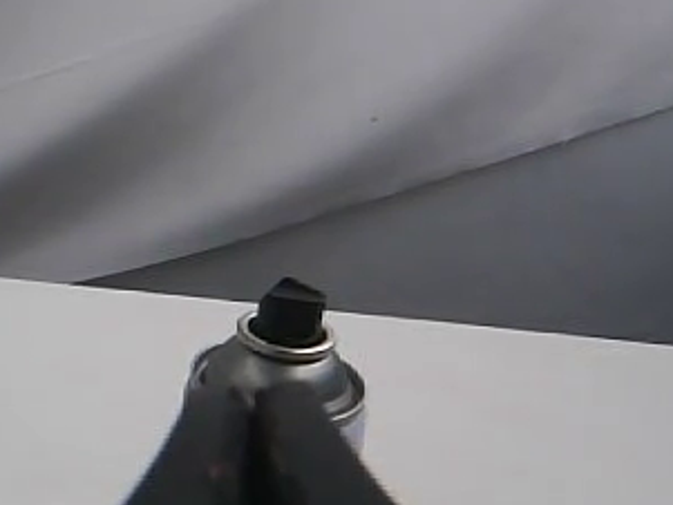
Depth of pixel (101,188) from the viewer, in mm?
approx. 924 mm
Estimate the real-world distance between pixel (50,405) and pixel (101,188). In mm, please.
approx. 388 mm
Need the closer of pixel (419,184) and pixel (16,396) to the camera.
pixel (16,396)
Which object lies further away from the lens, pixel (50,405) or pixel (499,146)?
pixel (499,146)
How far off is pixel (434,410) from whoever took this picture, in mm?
approx. 628 mm
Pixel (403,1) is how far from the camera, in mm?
approx. 916 mm
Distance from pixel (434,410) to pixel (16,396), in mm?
approx. 230 mm
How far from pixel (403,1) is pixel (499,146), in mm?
approx. 164 mm
